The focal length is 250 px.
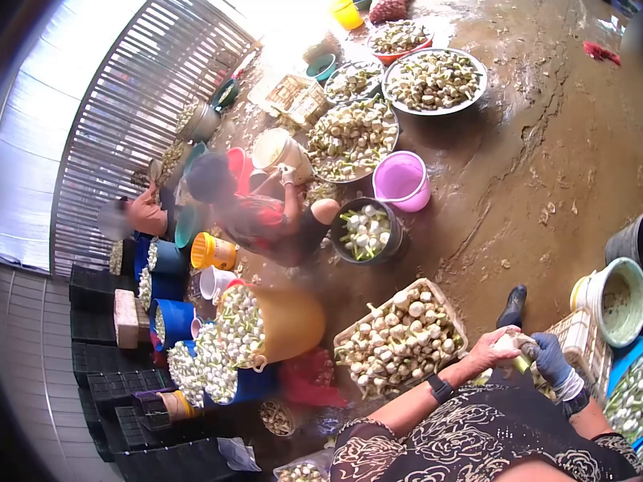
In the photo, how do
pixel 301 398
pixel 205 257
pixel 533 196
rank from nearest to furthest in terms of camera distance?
pixel 533 196
pixel 301 398
pixel 205 257

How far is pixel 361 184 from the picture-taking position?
1.393 meters

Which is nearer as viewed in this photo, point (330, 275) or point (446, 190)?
point (446, 190)

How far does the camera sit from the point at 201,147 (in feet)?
8.128

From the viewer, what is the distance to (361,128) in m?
1.224

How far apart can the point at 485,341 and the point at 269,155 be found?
61.19 inches

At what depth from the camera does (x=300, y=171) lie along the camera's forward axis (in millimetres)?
1494

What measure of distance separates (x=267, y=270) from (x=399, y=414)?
152.0cm

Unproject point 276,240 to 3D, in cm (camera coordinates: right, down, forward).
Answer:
(-21.2, -0.4, 114.1)

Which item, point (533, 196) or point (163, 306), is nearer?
point (533, 196)

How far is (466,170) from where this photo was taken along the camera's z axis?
106.6cm

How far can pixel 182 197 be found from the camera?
2.275 m

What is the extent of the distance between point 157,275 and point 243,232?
63.72 inches

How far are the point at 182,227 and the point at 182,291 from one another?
69.8 cm

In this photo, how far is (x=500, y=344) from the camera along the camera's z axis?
1.065ft

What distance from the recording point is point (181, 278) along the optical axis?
2.368m

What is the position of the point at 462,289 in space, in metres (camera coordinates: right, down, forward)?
(0.655, 0.230, 1.004)

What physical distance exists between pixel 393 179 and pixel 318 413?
1467mm

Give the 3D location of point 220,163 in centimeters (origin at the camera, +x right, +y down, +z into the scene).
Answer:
(-43.3, -32.7, 94.6)

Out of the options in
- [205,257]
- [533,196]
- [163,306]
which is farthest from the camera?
[163,306]

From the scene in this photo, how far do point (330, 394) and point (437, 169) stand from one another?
4.491 feet

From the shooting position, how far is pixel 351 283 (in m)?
1.301
